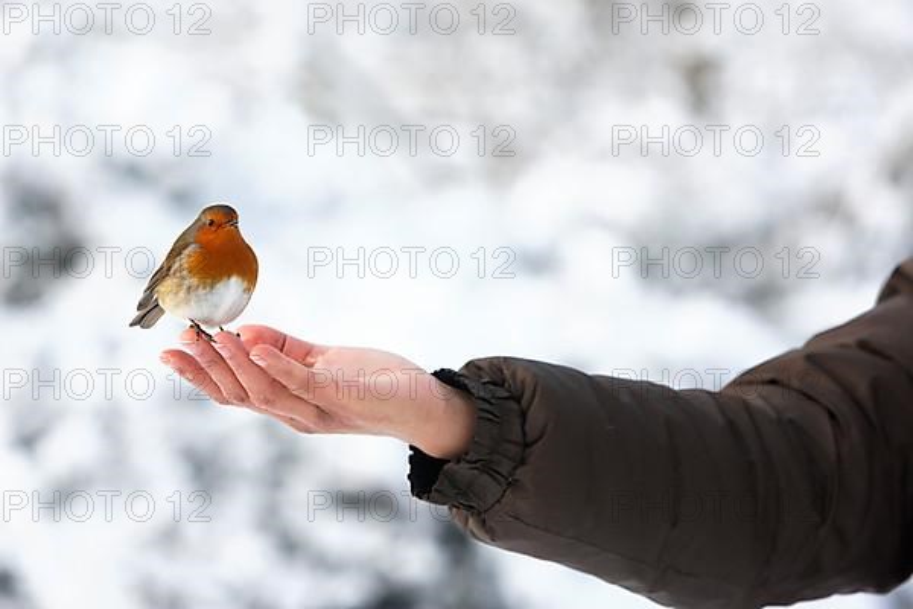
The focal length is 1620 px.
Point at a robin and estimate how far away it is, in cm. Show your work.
Location: (203, 274)
Edges: (151, 326), (236, 212)
Apparent size = √((236 - 151)² + (326 - 212)²) = 142 px
Actual size ≈ 9.3 cm
Distance from the camera = focal length × actual size / apparent size = 1620 × 9.3 / 142 = 106.1 cm
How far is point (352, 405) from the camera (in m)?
0.99
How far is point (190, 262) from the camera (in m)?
1.06
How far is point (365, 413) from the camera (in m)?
0.99
